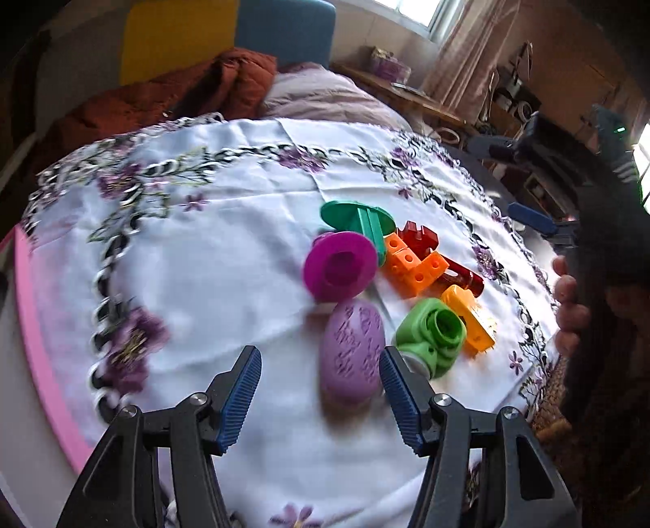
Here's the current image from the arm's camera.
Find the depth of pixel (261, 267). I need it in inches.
Around 7.5 in
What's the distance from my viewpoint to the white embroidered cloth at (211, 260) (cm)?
Around 18.0 cm
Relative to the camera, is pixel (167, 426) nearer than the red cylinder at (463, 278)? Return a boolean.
True
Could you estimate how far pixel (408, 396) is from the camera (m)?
Around 0.080 m
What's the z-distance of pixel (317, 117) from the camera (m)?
Around 0.456 m
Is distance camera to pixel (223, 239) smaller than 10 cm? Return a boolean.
False
